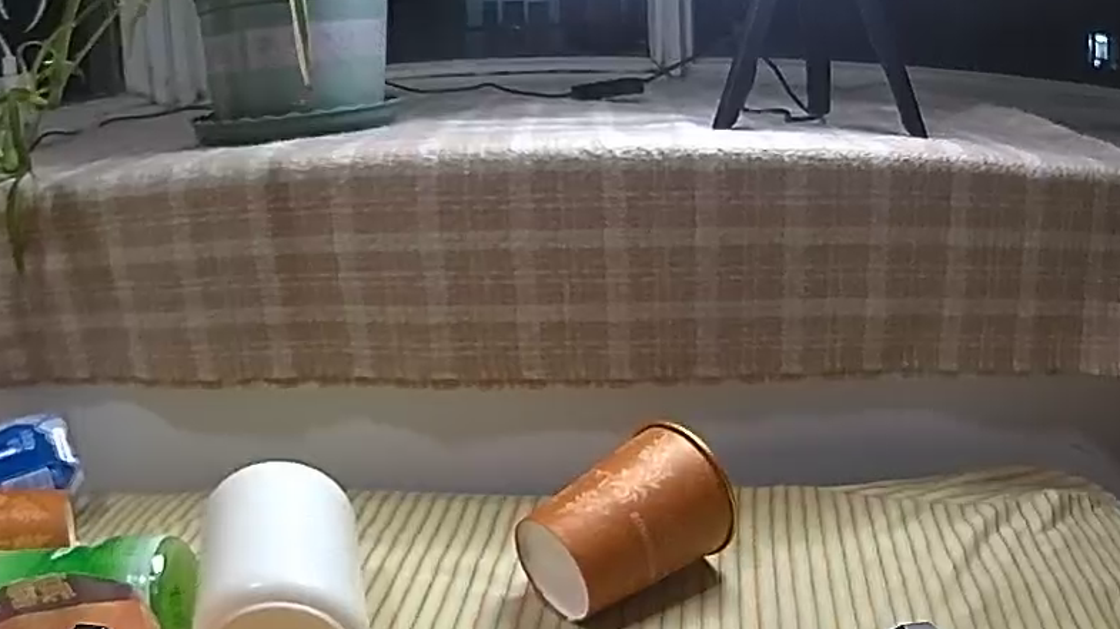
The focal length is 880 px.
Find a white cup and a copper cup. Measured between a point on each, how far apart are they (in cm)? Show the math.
White cup: pixel (278, 572), depth ≈ 31.5 cm
Copper cup: pixel (651, 508), depth ≈ 37.6 cm
Difference in the image plane ≈ 14.9 cm
Depth difference = 37.6 − 31.5 = 6.1 cm
Total distance = √(difference in the image plane² + depth difference²) = √(14.9² + 6.1²) = 16.1 cm
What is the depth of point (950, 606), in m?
0.354
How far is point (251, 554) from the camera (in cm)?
32.5
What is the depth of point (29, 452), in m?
0.447
